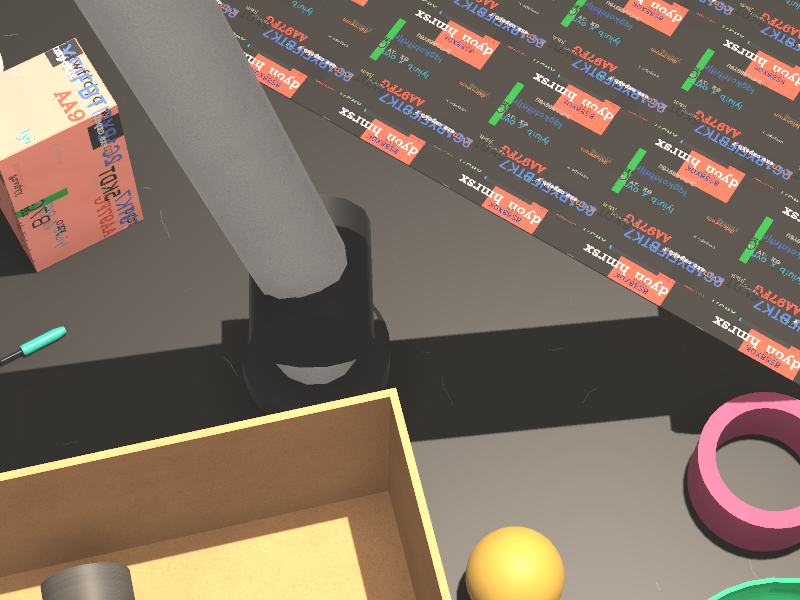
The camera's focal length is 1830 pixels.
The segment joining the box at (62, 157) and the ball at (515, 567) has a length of 0.4 m.
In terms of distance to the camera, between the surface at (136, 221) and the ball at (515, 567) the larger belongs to the surface at (136, 221).
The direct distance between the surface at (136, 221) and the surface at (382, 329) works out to 0.2 m.
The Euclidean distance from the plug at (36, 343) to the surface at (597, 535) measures 0.4 m.
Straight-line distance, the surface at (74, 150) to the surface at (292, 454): 0.3 m.
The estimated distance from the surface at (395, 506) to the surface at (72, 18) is 0.5 m.
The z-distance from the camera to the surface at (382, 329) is 1.3 m.
